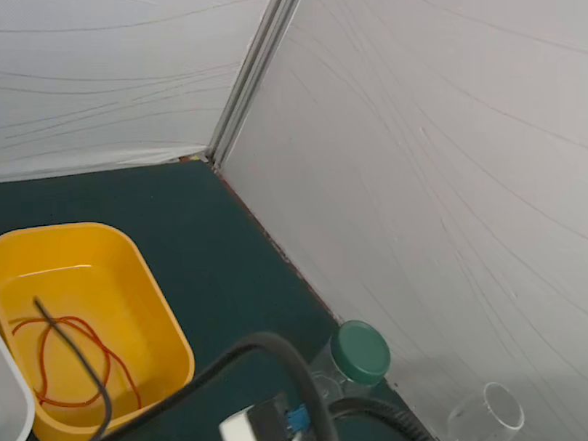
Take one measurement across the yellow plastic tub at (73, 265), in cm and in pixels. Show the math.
True span ≈ 23.4 cm
Opposite edges: (54, 225), (124, 424)
Span in the image = √((124 − 54)² + (424 − 225)²) = 211 px
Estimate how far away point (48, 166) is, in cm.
73.5
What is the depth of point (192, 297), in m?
0.698
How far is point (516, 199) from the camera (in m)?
0.665
